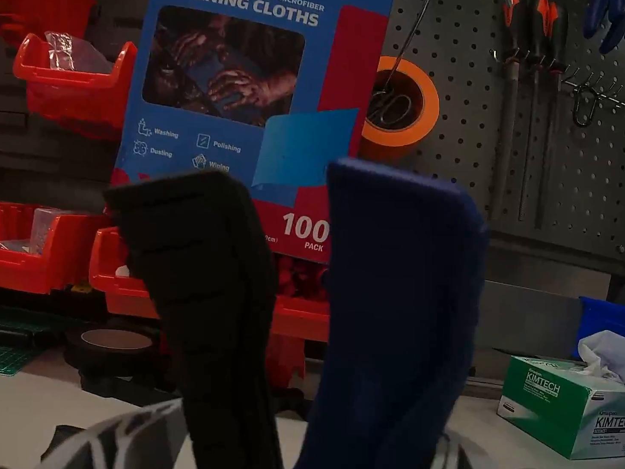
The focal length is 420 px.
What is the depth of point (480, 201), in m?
0.511
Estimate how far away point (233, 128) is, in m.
0.305
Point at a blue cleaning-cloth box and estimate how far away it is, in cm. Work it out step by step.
Pixel: (252, 71)
Opposite edges: (141, 30), (372, 86)
Apparent size = √((372 - 141)² + (86 - 30)²) = 238 px
Real size ≈ 17.8 cm
Distance = focal length · real size / apparent size = 420 · 17.8 / 238 = 31.4 cm
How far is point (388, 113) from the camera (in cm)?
46.9
